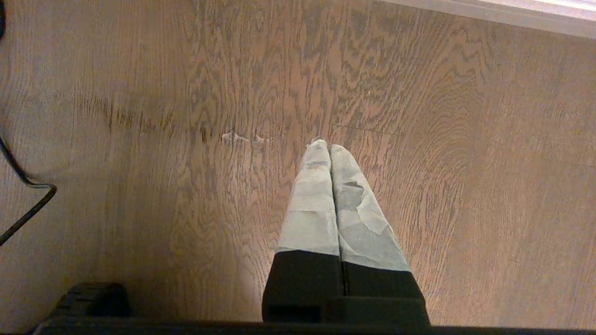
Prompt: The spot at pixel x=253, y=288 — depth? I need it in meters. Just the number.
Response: 0.589

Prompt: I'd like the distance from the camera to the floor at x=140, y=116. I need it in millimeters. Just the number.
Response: 540

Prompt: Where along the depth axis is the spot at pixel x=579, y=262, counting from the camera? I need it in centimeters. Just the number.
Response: 60.2

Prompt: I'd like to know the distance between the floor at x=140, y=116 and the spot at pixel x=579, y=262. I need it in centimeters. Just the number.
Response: 90.5

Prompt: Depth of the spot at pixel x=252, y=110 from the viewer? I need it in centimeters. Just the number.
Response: 54.4

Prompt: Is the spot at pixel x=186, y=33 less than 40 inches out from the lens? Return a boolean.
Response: True

